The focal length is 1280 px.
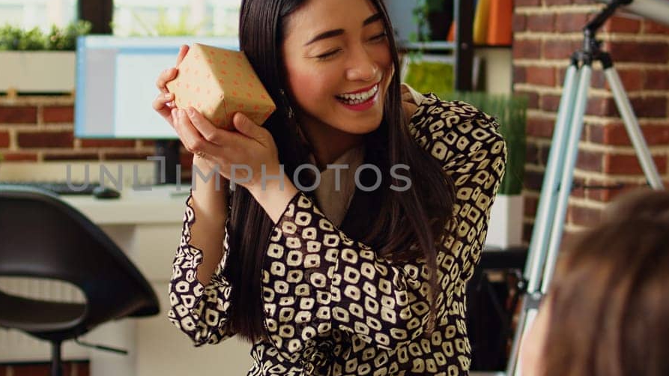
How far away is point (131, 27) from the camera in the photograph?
431 centimetres

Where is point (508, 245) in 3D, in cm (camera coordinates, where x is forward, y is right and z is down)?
(369, 49, 16)

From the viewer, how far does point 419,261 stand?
1522mm

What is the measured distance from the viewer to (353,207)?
5.36ft

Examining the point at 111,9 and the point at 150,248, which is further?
the point at 111,9

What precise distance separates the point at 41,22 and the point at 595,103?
1.88m

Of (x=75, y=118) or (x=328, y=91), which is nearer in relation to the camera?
(x=328, y=91)

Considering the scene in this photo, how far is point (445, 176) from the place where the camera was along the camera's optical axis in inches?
62.1

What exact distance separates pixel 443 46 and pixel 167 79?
7.97ft

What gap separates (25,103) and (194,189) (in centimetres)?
265

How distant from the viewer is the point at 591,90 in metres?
3.47

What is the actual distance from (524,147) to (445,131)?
215 centimetres

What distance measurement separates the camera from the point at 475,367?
3.93 meters

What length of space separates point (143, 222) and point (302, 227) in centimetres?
211

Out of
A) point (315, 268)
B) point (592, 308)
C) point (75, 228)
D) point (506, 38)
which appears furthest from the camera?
point (506, 38)

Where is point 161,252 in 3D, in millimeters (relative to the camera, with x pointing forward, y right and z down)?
(3600, -488, 181)

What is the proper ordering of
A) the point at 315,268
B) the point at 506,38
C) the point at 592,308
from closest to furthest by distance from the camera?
the point at 592,308 < the point at 315,268 < the point at 506,38

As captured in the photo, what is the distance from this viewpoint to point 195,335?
1579mm

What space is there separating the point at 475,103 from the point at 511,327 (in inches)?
28.9

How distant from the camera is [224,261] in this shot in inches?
62.9

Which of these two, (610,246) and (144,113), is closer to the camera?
(610,246)

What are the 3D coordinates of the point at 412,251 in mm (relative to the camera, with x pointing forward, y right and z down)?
(1535, 92, 75)

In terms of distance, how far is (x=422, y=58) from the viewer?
161 inches
